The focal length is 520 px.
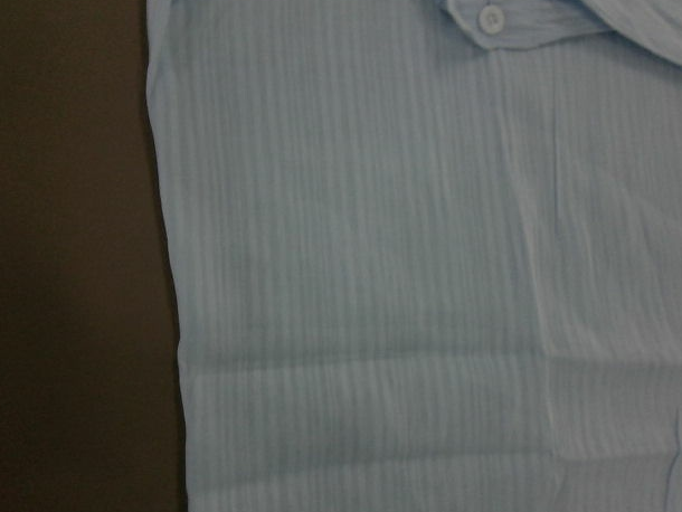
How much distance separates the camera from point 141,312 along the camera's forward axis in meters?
0.197

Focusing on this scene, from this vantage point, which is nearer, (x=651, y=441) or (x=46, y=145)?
(x=46, y=145)

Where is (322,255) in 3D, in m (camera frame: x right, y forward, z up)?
(-0.007, 0.210, 0.000)

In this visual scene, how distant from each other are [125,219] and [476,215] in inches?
5.61

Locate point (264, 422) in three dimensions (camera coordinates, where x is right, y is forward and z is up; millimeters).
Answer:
(-29, 199, -64)

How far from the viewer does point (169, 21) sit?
0.209 meters

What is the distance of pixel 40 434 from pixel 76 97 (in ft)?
0.416

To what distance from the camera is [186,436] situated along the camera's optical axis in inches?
7.66

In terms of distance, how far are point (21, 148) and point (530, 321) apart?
0.701ft

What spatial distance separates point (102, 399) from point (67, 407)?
0.012 metres

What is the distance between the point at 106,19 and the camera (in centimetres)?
20.7

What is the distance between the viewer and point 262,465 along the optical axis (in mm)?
197

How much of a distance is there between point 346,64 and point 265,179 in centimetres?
6.0

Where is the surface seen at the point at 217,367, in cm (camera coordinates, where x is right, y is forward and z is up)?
(-4.7, 19.9, -4.3)

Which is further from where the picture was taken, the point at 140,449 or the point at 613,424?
the point at 613,424

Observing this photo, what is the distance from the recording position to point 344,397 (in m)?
0.205

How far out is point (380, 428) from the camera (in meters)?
0.206

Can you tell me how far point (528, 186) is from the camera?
0.227 metres

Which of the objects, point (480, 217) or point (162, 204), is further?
point (480, 217)

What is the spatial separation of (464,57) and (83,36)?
157mm

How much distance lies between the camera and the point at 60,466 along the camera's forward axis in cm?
18.6
